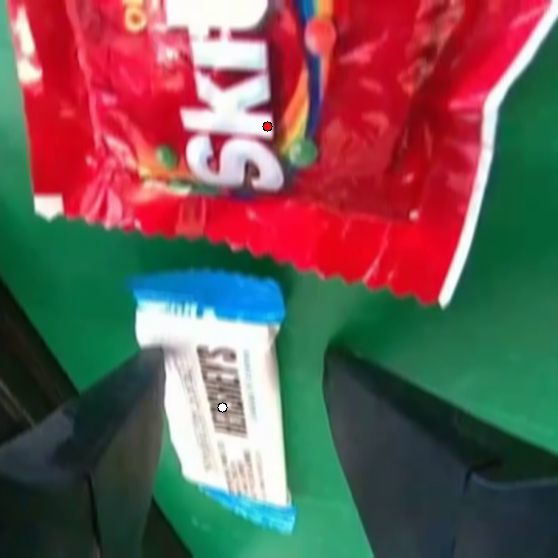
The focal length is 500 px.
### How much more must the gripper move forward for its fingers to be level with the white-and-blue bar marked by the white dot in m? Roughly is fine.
0.01

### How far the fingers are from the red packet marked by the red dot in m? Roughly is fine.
0.06

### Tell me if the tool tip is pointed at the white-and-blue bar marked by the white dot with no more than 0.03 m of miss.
yes

